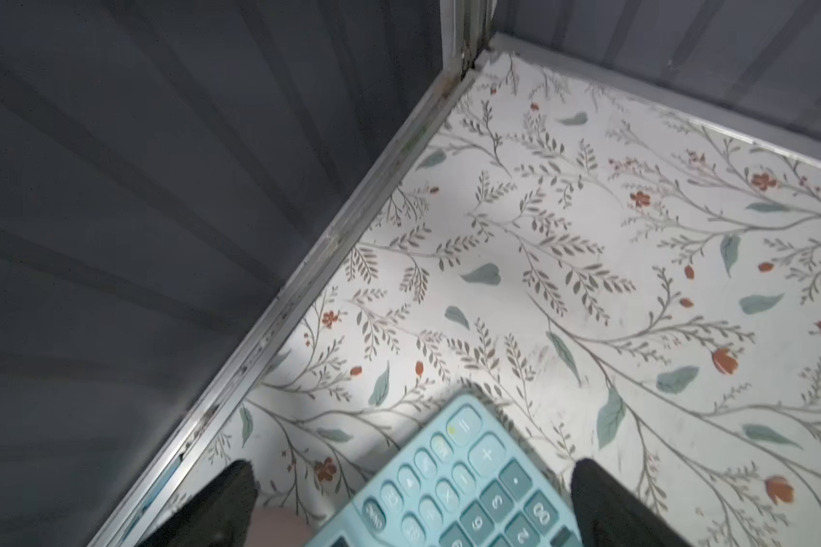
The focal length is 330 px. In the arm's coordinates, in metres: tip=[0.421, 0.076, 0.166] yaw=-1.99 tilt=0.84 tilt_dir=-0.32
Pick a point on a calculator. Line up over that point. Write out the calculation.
Calculator: pixel (460, 514)
Spot straight below the gripper: (433, 447)
Offset right in the picture ≈ 0.016 m
Offset up in the picture ≈ -0.036 m
Picture right, in the arm's axes = (cos(yaw), sin(yaw)) = (cos(-1.99), sin(-1.99)) = (-0.407, -0.913)
Picture up, in the arm's axes = (-sin(yaw), cos(yaw)) = (0.913, -0.407)
Move = offset right × picture right + offset up × picture up = 0.016 × (-0.407, -0.913) + (-0.036) × (0.913, -0.407) = (-0.039, 0.000) m
Target = tip + move = (0.421, 0.076) + (-0.039, 0.000) = (0.382, 0.076) m
Length of the move = √((-0.039)² + 0.000²) = 0.039 m
Already lined up (within 0.02 m)? 0.039 ≥ 0.02, so no
